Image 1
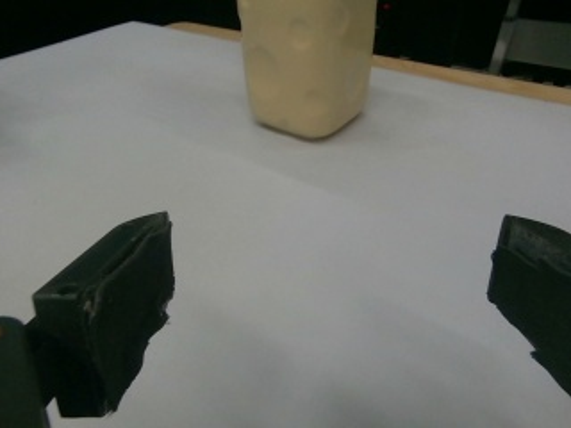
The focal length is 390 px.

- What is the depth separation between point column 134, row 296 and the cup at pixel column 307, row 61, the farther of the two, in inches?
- 7.4 in
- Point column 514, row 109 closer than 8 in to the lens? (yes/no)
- no
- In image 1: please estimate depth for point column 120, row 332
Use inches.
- 2.7 in
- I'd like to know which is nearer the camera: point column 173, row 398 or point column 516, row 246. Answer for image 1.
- point column 516, row 246
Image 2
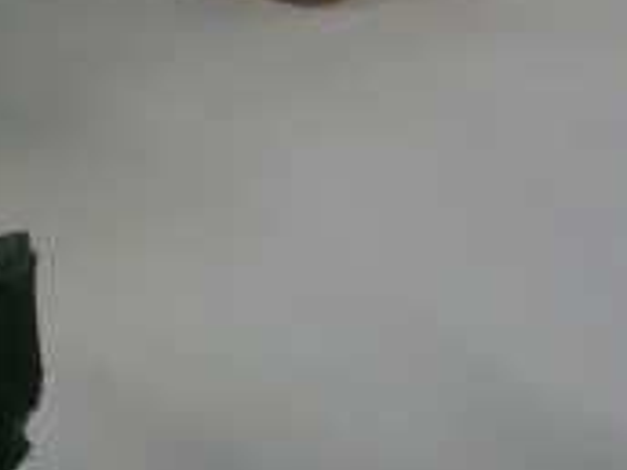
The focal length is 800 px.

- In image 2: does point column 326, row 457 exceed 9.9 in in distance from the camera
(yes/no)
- no
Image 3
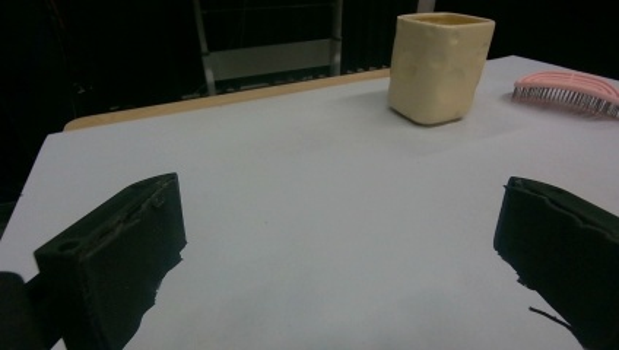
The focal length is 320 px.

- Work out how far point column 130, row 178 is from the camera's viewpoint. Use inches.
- 11.4 in
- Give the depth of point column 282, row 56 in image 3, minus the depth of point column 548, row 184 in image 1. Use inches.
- 61.1 in
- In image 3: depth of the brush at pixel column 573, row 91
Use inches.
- 15.8 in
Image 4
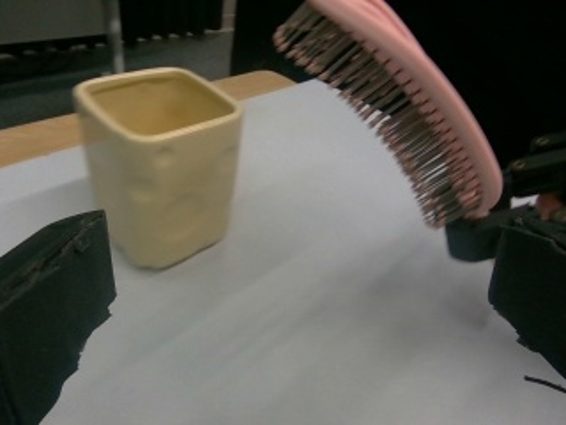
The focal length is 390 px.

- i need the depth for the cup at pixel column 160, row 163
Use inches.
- 8.2 in
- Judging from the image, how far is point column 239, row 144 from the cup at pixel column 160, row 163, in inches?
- 2.4 in
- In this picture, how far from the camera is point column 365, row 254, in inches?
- 12.8 in
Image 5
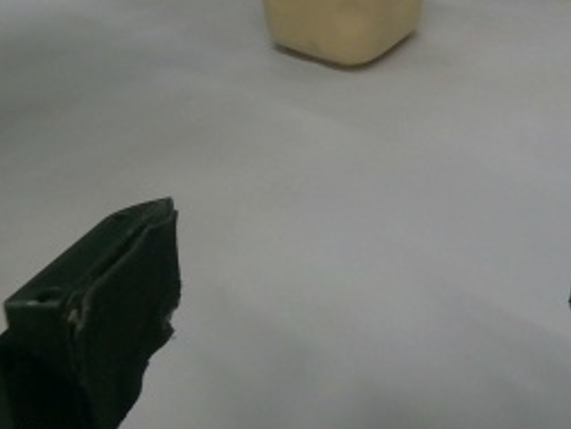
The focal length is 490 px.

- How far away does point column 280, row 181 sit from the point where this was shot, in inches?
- 8.8 in
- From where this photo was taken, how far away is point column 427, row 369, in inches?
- 5.9 in
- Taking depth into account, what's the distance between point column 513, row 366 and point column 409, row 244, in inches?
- 2.3 in
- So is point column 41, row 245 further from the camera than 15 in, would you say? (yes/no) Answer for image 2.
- no
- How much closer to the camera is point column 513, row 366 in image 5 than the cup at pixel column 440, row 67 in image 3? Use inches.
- 7.2 in
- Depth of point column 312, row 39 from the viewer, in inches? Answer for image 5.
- 11.3 in
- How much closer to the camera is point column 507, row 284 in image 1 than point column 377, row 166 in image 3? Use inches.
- 8.6 in
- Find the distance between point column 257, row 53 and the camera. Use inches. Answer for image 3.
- 68.4 in
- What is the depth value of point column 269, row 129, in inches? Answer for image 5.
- 10.0 in
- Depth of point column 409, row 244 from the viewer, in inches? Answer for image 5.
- 7.4 in
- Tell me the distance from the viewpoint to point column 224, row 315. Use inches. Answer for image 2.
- 7.3 in
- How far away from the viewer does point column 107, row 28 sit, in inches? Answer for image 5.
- 14.7 in
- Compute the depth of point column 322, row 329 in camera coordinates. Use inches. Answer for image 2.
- 7.2 in
